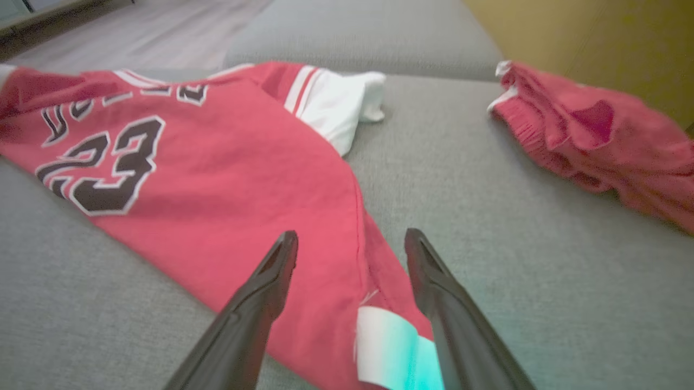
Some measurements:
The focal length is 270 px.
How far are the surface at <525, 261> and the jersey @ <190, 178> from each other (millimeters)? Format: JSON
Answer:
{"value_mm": 203}
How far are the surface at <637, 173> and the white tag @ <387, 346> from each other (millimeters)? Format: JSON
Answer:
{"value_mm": 186}
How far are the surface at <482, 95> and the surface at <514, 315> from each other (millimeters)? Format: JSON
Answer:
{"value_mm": 247}
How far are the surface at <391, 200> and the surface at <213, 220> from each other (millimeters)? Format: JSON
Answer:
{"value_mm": 108}
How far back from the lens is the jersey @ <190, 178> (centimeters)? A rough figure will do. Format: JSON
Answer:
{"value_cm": 16}
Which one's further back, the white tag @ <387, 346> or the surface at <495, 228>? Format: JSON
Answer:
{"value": "surface at <495, 228>"}
